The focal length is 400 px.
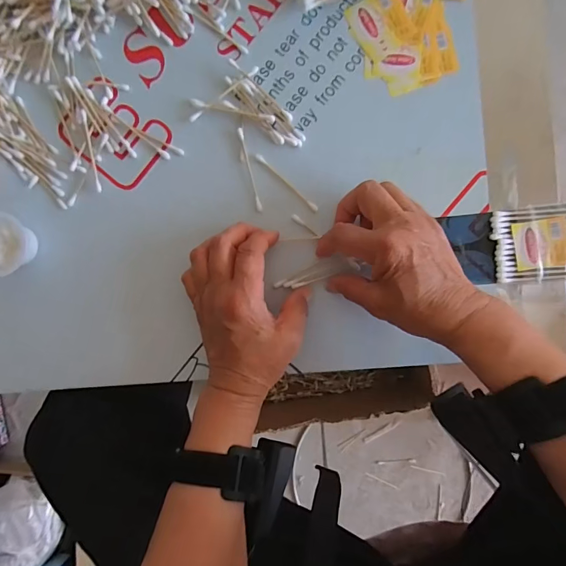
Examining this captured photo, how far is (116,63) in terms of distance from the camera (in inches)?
14.03

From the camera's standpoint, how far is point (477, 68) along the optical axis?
0.338 meters

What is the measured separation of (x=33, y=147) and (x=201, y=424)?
0.286 m

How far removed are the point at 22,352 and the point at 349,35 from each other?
0.409 meters

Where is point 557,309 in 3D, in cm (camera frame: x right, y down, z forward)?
(23.0, 2.2, 33.4)

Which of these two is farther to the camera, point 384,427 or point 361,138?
point 384,427

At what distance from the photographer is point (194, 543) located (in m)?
0.251

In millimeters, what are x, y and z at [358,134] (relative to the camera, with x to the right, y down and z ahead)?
(66, -129, 347)

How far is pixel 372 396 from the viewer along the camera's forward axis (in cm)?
77.2

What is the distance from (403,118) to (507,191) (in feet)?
0.354

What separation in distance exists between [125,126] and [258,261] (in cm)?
18.0

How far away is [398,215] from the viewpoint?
0.288 m

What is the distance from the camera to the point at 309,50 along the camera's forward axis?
13.64 inches

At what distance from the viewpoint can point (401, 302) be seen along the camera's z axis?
27.8 cm

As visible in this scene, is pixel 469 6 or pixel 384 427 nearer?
pixel 469 6

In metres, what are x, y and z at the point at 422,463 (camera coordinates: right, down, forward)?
(0.275, 0.355, 0.784)

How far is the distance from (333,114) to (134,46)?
0.188 m

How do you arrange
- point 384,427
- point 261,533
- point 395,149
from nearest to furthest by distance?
point 261,533, point 395,149, point 384,427

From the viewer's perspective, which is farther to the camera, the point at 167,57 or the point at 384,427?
the point at 384,427

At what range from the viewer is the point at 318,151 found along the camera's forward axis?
349 mm

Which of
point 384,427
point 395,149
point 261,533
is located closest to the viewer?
point 261,533

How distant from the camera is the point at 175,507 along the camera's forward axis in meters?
0.278

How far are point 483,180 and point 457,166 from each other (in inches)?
1.01
